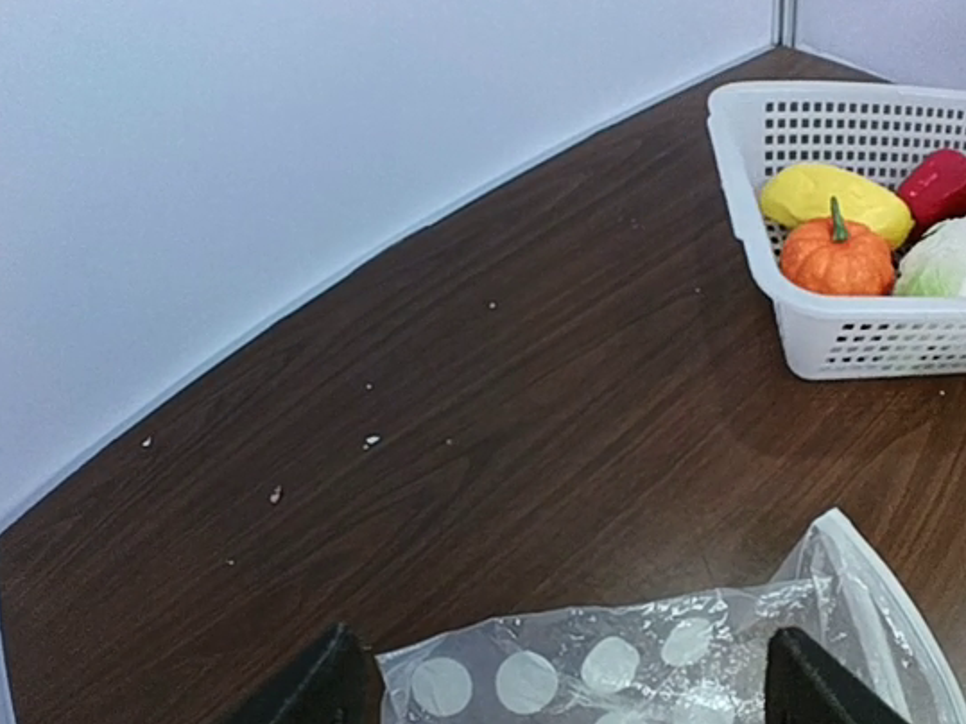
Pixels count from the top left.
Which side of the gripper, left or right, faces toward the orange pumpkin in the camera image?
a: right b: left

a: right

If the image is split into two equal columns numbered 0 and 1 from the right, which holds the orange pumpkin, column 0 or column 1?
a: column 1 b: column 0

b: column 0

